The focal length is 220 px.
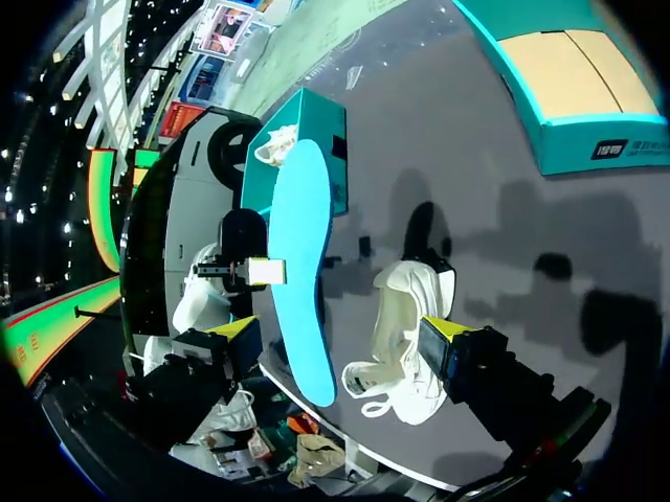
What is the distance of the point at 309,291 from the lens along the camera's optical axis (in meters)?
0.175

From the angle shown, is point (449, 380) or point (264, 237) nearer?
point (449, 380)

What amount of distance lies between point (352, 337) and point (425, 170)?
375 millimetres

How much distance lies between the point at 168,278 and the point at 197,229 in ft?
2.152

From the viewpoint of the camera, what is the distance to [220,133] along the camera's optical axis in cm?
232.0

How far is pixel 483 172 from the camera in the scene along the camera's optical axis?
275mm

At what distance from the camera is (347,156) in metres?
0.510

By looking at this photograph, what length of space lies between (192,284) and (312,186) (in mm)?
349

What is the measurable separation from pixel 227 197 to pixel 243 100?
3615 mm

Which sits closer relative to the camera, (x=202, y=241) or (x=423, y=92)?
(x=423, y=92)

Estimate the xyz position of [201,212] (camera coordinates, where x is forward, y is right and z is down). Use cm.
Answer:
(217.2, -158.3, -32.3)

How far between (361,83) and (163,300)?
2.672m

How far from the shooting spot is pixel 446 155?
1.061 ft

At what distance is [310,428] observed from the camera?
5.925 ft

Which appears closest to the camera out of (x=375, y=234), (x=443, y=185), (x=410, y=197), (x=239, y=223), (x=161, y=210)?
(x=239, y=223)

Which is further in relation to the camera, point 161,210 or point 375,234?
point 161,210

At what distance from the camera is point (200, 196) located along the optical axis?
216.8 centimetres

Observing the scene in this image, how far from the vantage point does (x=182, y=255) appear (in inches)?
78.08

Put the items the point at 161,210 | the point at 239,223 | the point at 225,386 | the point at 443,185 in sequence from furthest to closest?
the point at 161,210, the point at 443,185, the point at 239,223, the point at 225,386

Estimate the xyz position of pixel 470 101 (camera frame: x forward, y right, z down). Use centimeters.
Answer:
(27.9, 22.5, -24.1)

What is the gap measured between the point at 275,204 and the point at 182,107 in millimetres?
7727

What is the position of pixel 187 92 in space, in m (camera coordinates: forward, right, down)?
(4.481, -4.714, -4.608)

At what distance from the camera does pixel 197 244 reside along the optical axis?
2.123 metres
